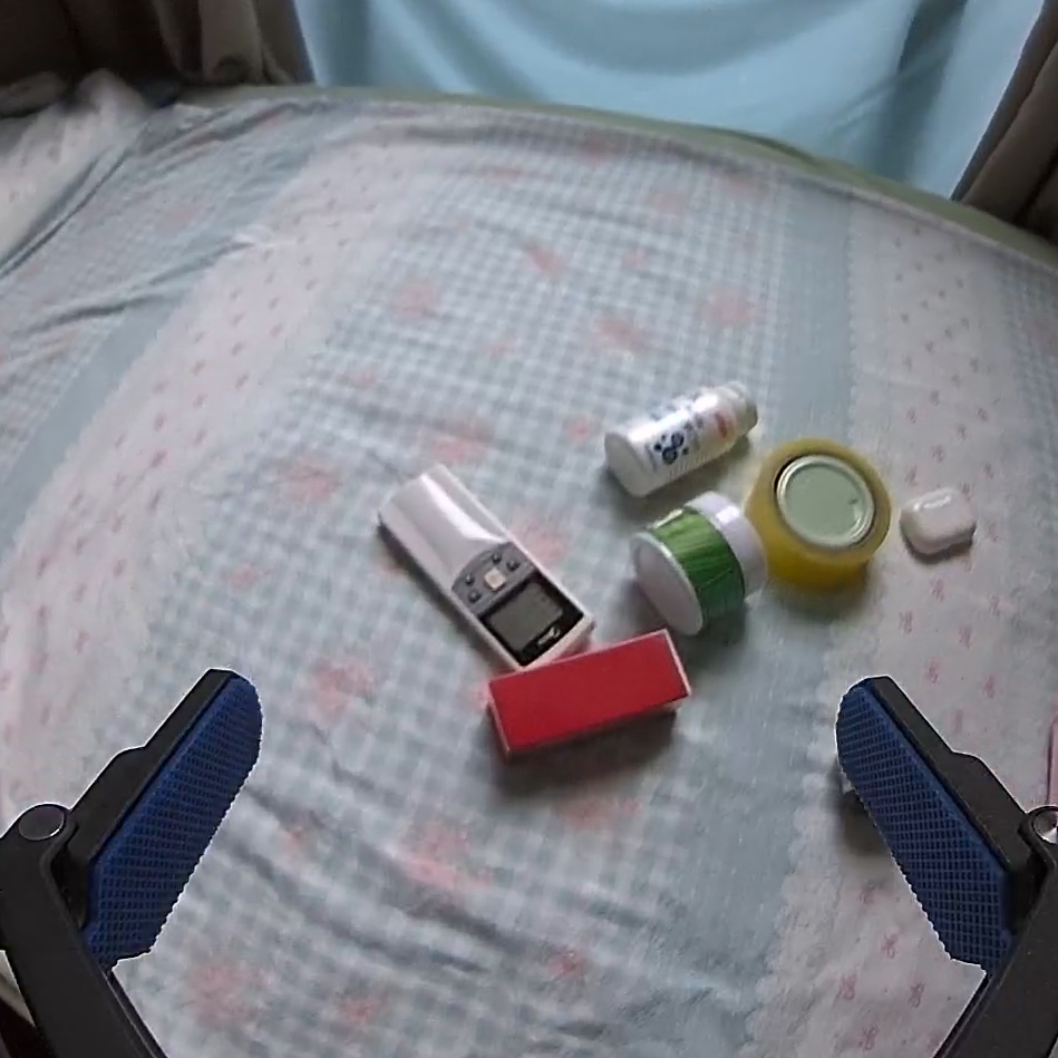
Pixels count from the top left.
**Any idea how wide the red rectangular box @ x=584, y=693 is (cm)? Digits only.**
4.5

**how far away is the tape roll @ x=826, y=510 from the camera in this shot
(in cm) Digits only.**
42.2

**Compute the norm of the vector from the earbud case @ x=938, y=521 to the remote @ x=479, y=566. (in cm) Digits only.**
32.4

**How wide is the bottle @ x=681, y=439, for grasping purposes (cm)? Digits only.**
4.8

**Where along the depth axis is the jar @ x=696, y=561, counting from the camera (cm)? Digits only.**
37.4

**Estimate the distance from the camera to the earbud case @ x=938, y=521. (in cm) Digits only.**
43.9

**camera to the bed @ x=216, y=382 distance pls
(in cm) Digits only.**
51.7

